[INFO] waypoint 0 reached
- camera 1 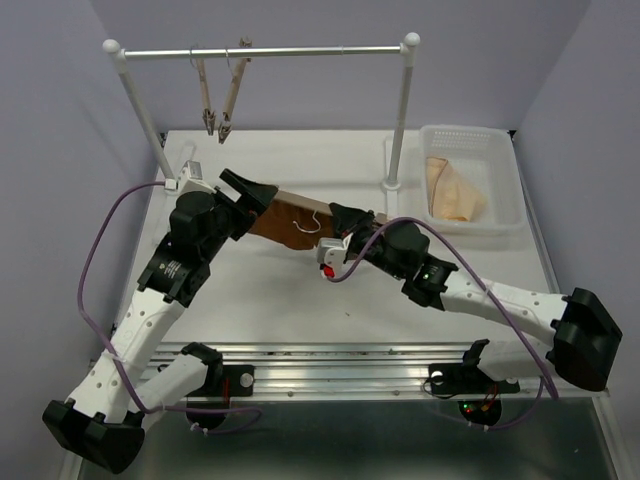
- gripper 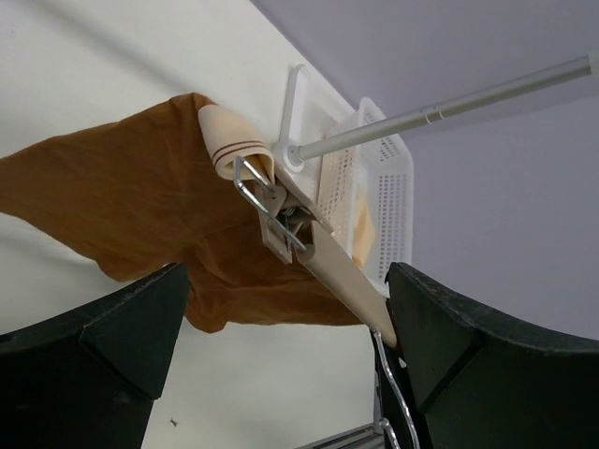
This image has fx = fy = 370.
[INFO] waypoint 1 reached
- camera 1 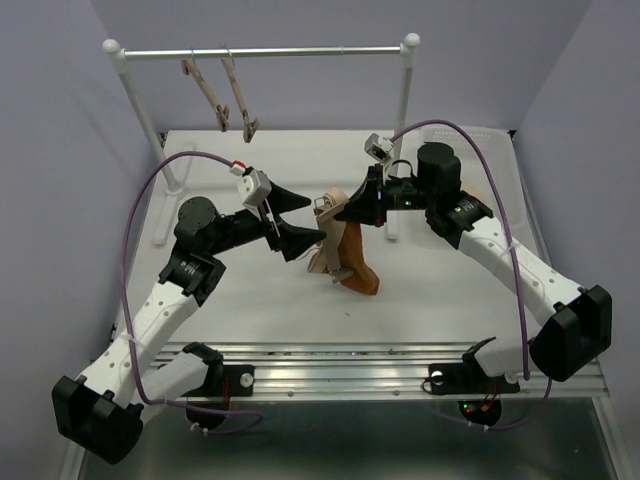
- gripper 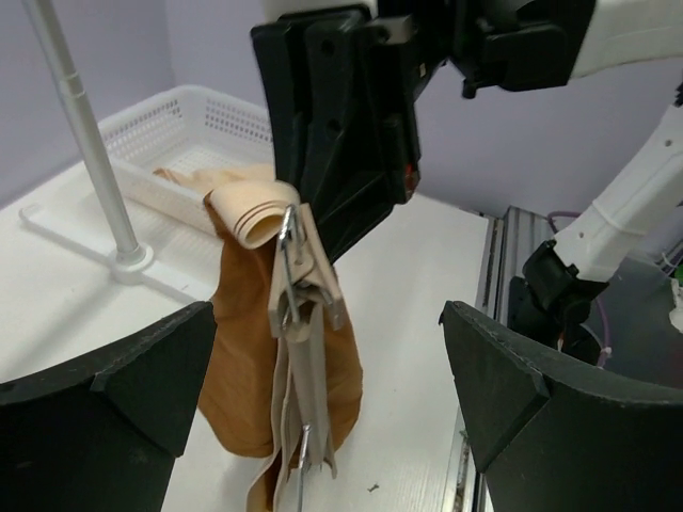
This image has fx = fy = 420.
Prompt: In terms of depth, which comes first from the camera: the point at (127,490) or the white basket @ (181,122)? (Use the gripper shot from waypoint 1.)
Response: The point at (127,490)

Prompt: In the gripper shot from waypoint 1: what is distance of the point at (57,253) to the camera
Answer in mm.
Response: ~564 mm

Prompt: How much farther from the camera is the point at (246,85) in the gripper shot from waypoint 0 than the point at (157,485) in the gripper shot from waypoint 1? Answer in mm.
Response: 459 mm

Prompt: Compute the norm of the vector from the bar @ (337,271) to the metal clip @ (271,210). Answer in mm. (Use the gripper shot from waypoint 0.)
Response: ~50 mm

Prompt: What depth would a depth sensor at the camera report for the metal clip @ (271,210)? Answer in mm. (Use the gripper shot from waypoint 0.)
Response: ~163 mm

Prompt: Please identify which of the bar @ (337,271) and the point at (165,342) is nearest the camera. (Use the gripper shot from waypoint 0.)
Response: The point at (165,342)

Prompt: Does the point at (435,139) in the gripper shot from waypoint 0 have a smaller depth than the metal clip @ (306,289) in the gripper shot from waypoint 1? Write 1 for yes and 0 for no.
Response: 0

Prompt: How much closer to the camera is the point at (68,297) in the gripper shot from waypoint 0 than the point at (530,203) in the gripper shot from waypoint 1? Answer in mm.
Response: 455 mm

